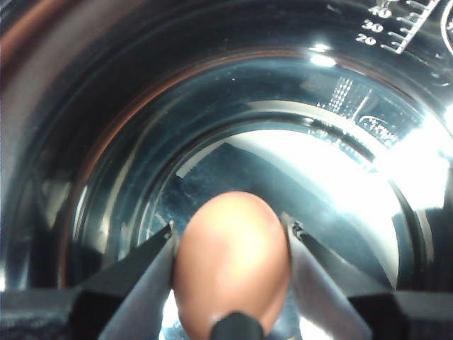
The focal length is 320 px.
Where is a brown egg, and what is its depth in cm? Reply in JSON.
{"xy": [231, 265], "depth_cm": 10.0}
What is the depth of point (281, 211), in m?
0.168
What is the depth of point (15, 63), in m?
0.089
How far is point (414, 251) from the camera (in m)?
0.156
